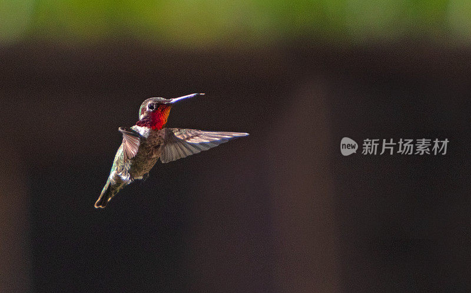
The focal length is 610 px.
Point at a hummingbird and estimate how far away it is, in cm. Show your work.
Pixel: (155, 145)
Endpoints: (95, 204), (246, 133)
Apparent size = √((246 - 95)² + (204 - 133)²) = 167 px
Physical size ≈ 10.0 cm
Distance = focal length × physical size / apparent size = 610 × 10.0 / 167 = 36.5 cm
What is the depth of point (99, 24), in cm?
53.4
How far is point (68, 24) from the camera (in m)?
0.531
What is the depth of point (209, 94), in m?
0.532
